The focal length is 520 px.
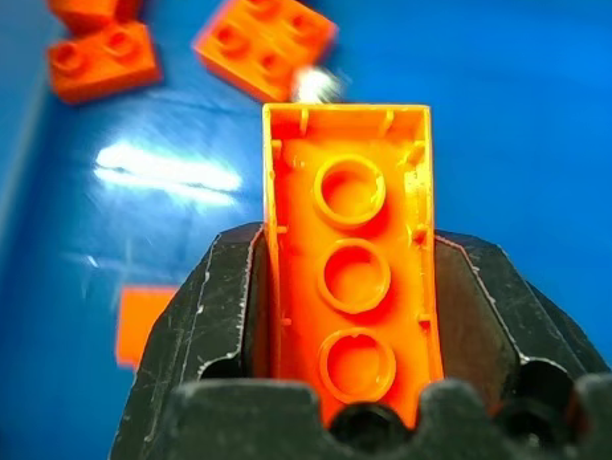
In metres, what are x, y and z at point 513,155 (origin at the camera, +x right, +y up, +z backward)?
(0.060, 0.022, -0.152)

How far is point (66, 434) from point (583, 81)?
0.178 m

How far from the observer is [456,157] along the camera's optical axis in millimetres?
148

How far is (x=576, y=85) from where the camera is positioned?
0.161 meters

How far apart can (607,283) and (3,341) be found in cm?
16.3

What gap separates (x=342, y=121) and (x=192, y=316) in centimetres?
5.6

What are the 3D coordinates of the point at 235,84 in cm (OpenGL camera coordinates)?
(-2.0, 4.2, -15.1)

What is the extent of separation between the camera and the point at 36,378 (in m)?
0.134

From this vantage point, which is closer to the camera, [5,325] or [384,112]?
[384,112]

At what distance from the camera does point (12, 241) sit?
0.141 meters

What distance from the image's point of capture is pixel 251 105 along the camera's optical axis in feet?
0.501

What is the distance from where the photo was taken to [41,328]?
13.7 cm

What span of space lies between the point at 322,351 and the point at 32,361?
86 mm

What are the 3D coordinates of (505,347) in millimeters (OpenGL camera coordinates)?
(26, -15, -67)

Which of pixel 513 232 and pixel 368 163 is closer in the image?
pixel 368 163

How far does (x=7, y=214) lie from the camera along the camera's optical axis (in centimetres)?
14.3

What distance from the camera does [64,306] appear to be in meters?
0.139

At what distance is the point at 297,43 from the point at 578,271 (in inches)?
3.93

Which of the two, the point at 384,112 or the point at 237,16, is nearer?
the point at 384,112

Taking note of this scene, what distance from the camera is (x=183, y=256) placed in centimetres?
14.2

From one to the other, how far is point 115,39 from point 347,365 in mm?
112
